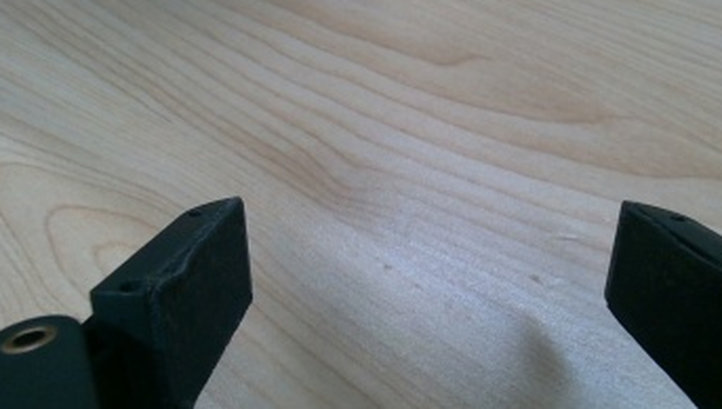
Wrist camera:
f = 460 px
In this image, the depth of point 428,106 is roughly 6 in.
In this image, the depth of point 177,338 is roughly 3 in.
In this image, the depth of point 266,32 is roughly 7 in.
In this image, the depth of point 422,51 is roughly 7 in.
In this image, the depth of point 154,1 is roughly 8 in.
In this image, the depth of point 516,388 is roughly 4 in.
